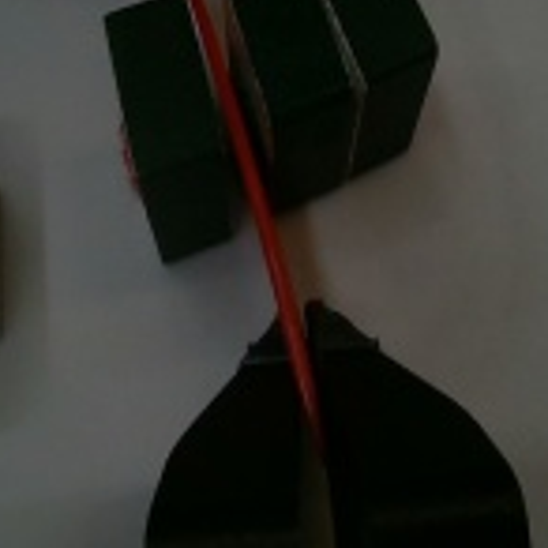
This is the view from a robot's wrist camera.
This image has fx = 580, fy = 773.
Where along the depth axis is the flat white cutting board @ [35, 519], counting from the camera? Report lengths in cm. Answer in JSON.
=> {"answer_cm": 12.6}
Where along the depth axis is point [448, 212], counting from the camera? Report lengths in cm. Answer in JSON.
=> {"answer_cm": 14.3}
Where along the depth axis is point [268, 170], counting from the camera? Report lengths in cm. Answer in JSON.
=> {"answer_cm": 12.9}
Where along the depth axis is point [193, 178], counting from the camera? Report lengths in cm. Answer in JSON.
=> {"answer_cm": 11.6}
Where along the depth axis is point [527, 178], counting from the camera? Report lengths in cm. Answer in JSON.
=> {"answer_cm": 14.5}
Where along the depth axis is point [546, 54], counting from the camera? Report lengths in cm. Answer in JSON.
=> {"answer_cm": 15.4}
